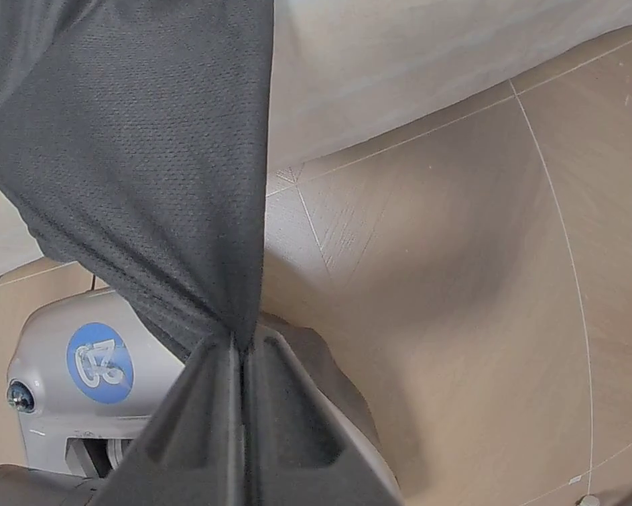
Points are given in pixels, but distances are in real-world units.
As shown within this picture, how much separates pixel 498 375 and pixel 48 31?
0.736 m

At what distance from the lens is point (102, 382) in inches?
13.69

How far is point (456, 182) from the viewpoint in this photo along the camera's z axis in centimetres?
55.7

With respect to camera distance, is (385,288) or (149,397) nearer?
(149,397)

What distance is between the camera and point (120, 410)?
0.355m

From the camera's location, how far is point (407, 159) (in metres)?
0.556

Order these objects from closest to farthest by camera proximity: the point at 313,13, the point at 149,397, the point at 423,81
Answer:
the point at 313,13
the point at 423,81
the point at 149,397

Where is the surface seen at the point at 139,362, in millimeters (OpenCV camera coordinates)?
(-178, 124, 343)

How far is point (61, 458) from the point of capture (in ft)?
1.256

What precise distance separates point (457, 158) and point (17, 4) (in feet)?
1.946

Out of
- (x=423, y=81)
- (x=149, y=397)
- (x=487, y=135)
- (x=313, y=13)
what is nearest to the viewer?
(x=313, y=13)

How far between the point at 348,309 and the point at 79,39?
0.548 m

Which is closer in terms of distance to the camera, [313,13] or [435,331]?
[313,13]

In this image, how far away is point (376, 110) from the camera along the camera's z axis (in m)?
0.218

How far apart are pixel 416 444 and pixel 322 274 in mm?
359

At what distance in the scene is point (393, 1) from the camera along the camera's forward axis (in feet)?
0.449

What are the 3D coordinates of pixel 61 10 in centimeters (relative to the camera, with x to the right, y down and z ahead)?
(-11.5, -10.7, 10.4)

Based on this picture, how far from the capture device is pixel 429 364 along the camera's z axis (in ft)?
1.987

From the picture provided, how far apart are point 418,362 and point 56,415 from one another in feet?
1.781

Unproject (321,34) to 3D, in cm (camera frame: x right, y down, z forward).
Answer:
(0.6, -9.9, 14.2)

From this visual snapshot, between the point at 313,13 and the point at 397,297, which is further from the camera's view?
the point at 397,297

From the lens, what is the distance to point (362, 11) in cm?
13.7

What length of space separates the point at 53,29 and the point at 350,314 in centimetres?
56.2
